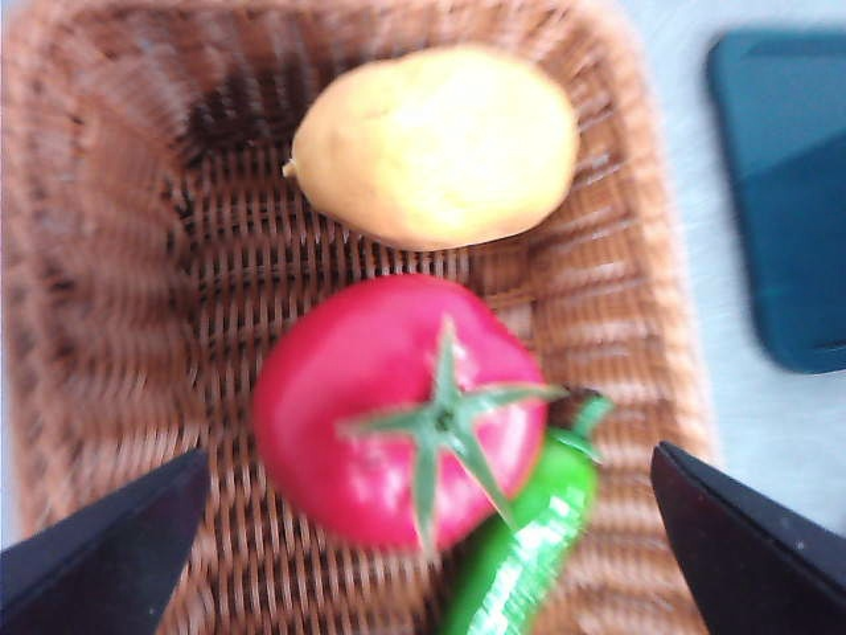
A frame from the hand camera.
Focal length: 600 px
(1) does the green pepper at (529,536) fall within 6 cm of gripper tips
Solution: no
(2) How far is the tomato at (390,412) laterally from where the fingertips are? Round it.
Solution: 1 cm to the left
(3) How far must the arm move sideways so the gripper is aligned with the woven basket at (120,265)? Round it.
Solution: 10 cm to the left
(4) Give the along-axis distance from the fingertip plane to the woven basket at (120,265). Round it.
Solution: 7 cm
